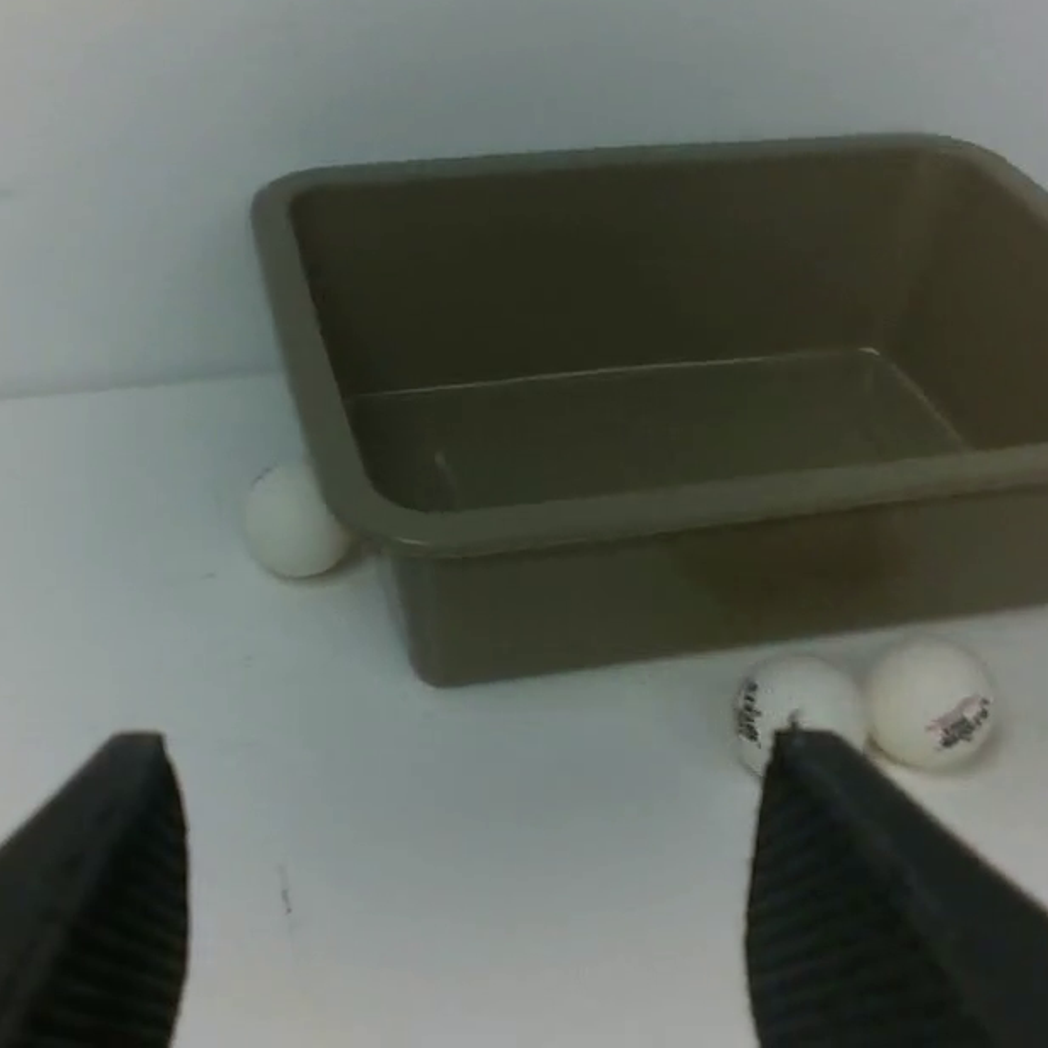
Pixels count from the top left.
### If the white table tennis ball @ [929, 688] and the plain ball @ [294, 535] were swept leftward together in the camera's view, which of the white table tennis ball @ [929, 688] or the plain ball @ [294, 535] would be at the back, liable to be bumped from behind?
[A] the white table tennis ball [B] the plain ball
[A]

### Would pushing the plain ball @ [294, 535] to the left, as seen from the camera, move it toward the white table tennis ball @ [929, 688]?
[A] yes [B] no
[B]

